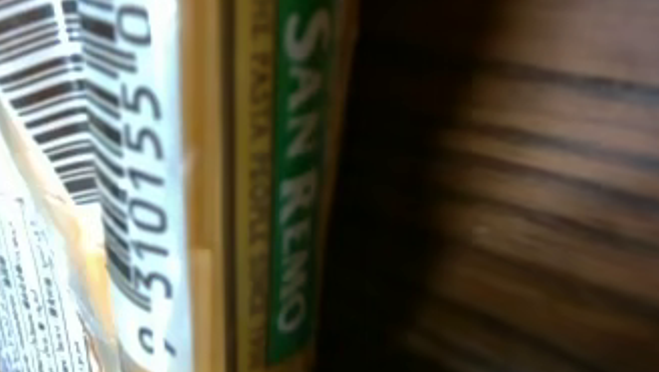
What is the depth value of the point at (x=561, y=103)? 6.9cm.
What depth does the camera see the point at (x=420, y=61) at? 7.6cm.
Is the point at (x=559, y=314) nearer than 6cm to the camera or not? No.
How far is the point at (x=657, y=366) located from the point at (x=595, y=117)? 2.7cm.
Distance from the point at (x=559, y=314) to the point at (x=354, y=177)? 2.9cm.
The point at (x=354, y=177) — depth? 8.7cm.
